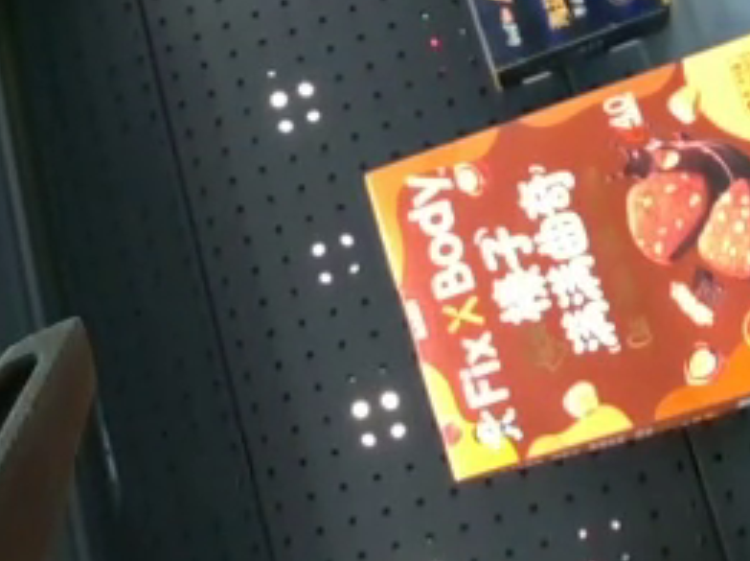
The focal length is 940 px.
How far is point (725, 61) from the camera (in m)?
0.369
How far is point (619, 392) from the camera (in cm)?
36.8
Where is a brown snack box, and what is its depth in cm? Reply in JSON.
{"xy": [630, 292], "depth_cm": 37.0}
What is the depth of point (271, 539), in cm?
62.2
